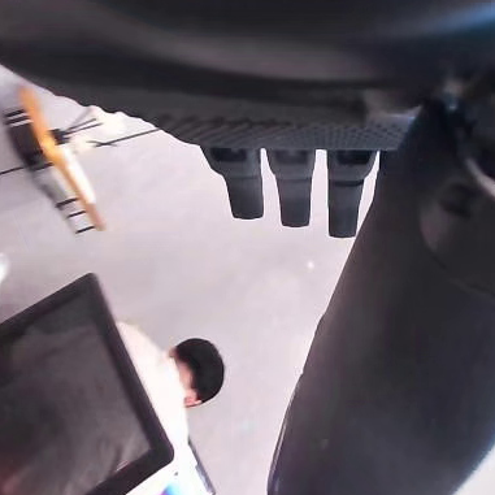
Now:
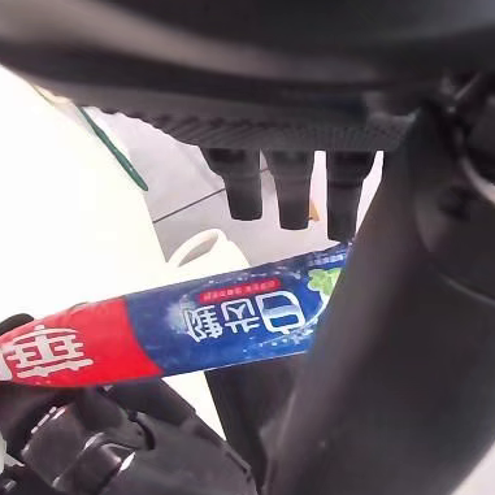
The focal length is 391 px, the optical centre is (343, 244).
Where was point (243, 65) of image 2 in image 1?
on the gripper
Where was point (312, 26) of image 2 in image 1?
on the gripper
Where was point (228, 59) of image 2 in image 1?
on the gripper
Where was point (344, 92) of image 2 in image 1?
on the gripper
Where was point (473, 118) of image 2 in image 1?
on the gripper
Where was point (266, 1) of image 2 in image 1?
on the gripper
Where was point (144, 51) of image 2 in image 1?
on the gripper
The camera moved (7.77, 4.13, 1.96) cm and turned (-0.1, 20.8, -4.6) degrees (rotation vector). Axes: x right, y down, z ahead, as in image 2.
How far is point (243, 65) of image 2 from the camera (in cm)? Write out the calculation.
Match in image 1: it moves with the camera, so can't triangulate
Depth ~ 4.9 cm
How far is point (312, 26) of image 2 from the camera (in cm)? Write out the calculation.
Match in image 1: it moves with the camera, so can't triangulate
Depth ~ 4.5 cm
